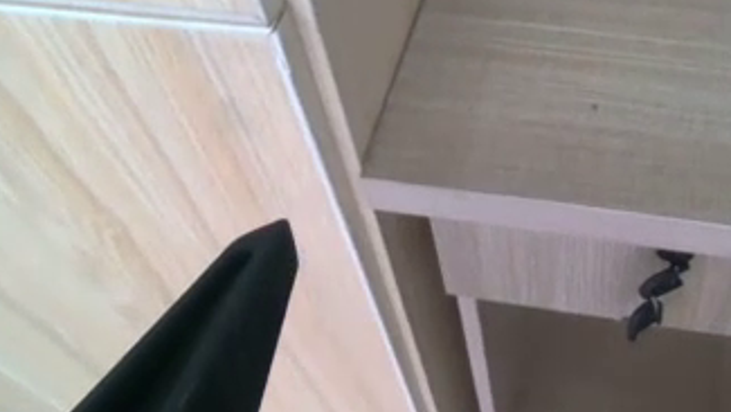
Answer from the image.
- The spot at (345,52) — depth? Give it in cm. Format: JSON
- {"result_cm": 36.9}
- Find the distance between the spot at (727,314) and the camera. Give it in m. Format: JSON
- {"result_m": 0.438}
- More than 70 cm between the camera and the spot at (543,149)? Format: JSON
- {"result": false}
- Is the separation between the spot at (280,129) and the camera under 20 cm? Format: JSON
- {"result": false}
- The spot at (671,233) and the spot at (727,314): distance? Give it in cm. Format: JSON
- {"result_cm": 12.1}
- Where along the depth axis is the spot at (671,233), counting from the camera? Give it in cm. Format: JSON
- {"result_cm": 36.1}
